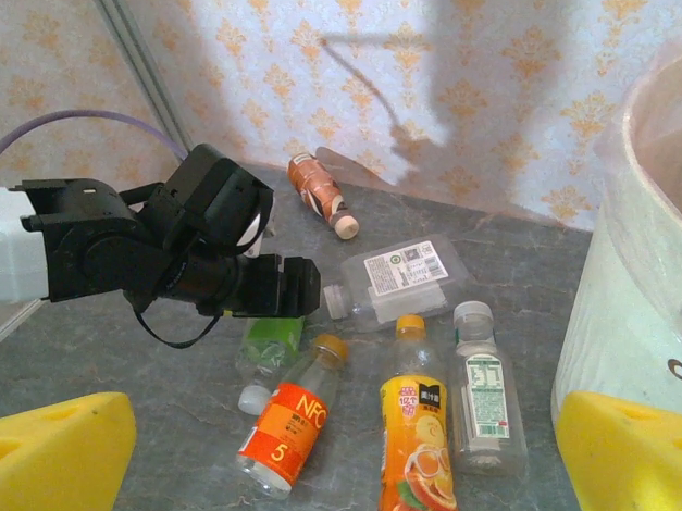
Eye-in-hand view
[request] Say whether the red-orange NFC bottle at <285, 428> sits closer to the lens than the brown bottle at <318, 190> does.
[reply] yes
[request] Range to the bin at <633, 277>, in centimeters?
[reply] Estimated at 22.3 cm.
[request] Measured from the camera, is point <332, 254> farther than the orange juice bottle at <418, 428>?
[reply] yes
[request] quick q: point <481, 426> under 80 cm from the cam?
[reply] yes
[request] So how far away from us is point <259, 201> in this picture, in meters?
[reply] Its depth is about 0.341 m.
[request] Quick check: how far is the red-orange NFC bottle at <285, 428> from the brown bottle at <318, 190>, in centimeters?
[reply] Somewhere around 35.1 cm.
